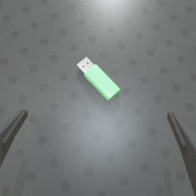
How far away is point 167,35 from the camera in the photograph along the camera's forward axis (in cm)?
16.8

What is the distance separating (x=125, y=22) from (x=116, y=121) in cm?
10.3

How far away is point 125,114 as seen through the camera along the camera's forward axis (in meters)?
0.15

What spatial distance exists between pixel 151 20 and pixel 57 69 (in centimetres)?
10.9

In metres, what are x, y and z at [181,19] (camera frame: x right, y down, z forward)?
(0.088, -0.083, 0.172)

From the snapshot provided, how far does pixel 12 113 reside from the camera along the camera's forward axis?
0.513ft

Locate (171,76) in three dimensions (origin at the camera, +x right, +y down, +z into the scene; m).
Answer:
(0.071, -0.020, 0.158)

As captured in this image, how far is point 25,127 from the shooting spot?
6.02 inches

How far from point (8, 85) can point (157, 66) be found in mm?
143

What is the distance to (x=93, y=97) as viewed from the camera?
157 millimetres

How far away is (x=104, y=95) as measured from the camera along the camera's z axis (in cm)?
14.7

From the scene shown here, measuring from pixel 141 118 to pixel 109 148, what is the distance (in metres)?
0.04

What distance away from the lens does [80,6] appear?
0.18 m

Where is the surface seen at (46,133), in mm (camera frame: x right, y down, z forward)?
(-45, 31, 151)

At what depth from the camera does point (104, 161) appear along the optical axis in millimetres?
143

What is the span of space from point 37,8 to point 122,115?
0.470 feet

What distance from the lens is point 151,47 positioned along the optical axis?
0.17 m

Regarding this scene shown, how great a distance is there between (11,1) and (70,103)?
5.09 inches
